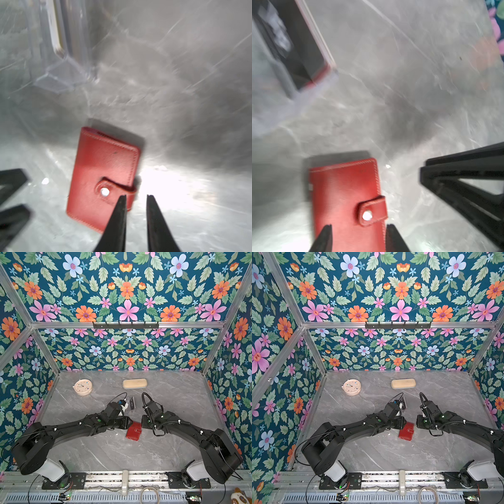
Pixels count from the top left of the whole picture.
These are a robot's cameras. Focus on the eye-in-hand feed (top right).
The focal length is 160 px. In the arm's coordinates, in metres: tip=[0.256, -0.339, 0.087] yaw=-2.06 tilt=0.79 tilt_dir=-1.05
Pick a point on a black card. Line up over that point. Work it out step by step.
Black card: pixel (294, 40)
Where the gripper would land: (326, 211)
Gap right in the image ≈ -0.042 m
Gap up in the image ≈ 0.122 m
Image right, in the arm's axes = (cos(yaw), sin(yaw)) = (cos(-2.06), sin(-2.06)) = (-0.470, -0.883)
Image up, in the arm's axes = (-sin(yaw), cos(yaw)) = (0.883, -0.470)
Move = gap right × image right + gap up × image up = -0.042 × (-0.470, -0.883) + 0.122 × (0.883, -0.470) = (0.127, -0.020) m
Goal = tip + move = (0.256, -0.339) + (0.127, -0.020) = (0.383, -0.359) m
Distance to move = √(0.127² + (-0.020)²) = 0.129 m
Already lined up (within 0.02 m)? 0.129 ≥ 0.02, so no
